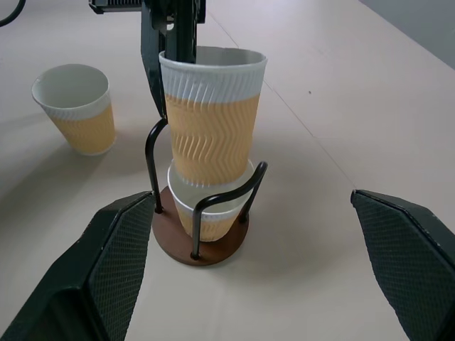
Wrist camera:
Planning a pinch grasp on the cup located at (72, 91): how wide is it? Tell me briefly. From the image, the width of the cup located at (72, 91) is estimated at 66 mm.
